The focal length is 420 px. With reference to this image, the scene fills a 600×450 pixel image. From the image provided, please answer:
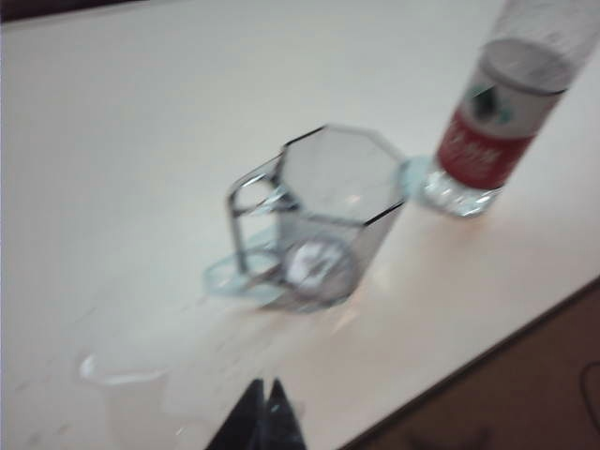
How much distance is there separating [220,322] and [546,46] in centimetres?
27.6

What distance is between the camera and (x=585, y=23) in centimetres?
24.9

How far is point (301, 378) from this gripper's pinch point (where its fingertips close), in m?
0.193

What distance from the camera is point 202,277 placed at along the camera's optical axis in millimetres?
318

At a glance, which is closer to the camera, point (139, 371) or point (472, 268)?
point (139, 371)

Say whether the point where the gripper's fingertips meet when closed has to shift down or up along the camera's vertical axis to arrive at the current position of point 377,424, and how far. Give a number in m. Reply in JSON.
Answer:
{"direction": "down", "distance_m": 0.085}

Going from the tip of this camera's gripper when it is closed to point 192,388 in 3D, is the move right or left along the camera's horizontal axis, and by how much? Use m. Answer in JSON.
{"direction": "left", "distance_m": 0.063}

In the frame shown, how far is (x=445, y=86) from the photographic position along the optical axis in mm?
497

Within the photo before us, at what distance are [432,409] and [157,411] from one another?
0.171 meters

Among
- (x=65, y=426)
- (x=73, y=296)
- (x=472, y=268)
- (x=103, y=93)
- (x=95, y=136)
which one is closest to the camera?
(x=65, y=426)

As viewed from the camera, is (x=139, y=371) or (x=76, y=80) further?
(x=76, y=80)

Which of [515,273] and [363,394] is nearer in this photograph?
[363,394]

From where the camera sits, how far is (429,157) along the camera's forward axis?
0.420 m

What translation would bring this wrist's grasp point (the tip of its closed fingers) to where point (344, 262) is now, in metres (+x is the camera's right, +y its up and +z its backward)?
(0.032, 0.015, -0.171)

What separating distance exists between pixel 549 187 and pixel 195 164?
0.334 metres

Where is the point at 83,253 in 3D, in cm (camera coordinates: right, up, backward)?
(-16.9, -2.1, -32.2)

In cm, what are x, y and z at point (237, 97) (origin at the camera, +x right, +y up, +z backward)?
(-7.5, 13.6, -45.2)

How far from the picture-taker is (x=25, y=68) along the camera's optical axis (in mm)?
452

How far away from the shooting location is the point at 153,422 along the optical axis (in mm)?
255

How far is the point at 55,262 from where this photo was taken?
0.315 meters

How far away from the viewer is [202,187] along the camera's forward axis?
14.60 inches

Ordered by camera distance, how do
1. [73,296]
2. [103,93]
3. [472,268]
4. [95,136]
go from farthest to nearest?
[103,93] → [95,136] → [472,268] → [73,296]

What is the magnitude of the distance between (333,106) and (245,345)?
27.8 centimetres

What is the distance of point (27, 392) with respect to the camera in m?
0.259

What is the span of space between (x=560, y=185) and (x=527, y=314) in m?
0.159

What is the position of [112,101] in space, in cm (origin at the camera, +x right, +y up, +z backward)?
(-19.8, 12.6, -43.1)

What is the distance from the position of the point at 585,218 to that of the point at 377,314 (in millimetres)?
225
